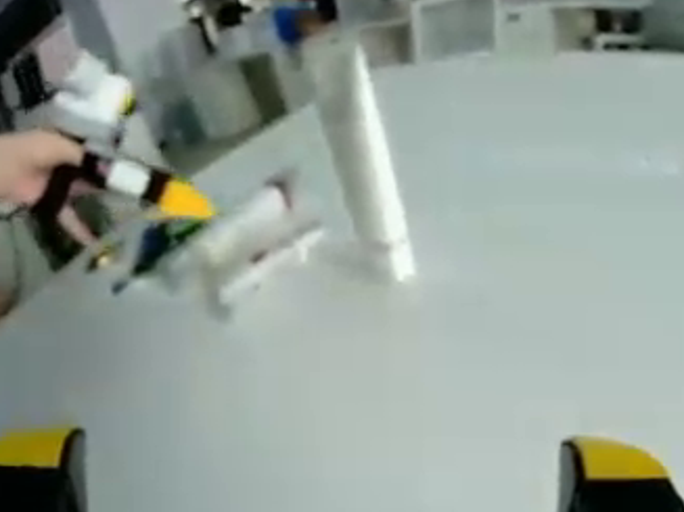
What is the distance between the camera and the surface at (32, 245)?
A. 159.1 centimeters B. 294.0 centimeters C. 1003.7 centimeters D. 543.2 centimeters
A
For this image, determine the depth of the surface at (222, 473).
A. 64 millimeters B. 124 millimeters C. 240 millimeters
C
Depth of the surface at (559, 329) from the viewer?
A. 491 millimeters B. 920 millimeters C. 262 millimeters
C
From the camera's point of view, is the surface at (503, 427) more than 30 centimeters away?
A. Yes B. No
B
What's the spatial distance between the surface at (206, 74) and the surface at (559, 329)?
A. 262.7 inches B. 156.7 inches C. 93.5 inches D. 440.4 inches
B
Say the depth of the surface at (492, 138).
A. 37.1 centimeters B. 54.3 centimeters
B
